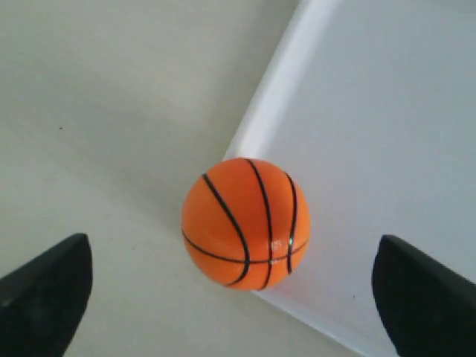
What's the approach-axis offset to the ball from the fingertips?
2.4 cm.

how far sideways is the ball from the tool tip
Right: 0.4 cm.

